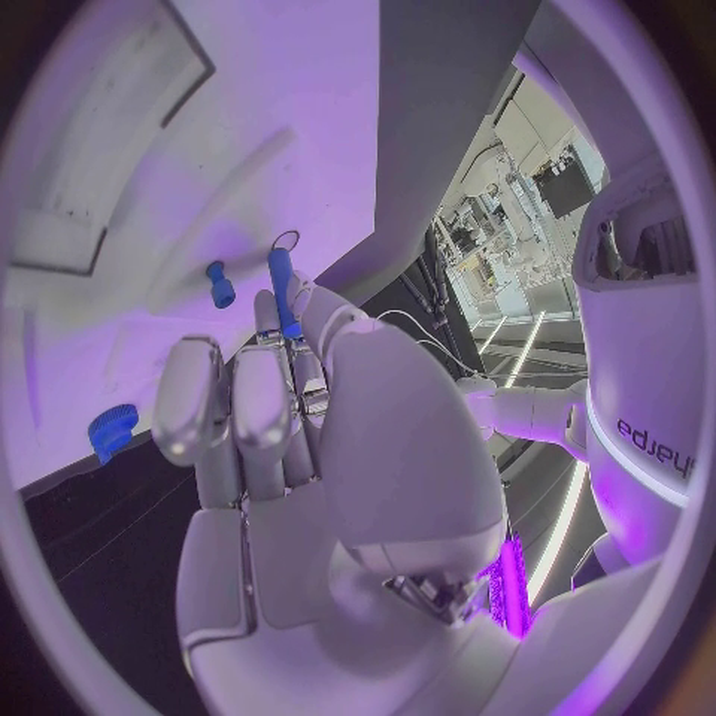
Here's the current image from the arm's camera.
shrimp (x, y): Not visible
est. distance the short blue peg near column 220, row 284 to point column 409, row 223: 27.1 cm
long blue peg visible: YES
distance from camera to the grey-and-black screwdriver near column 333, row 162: No grey-and-black screwdriver in this image
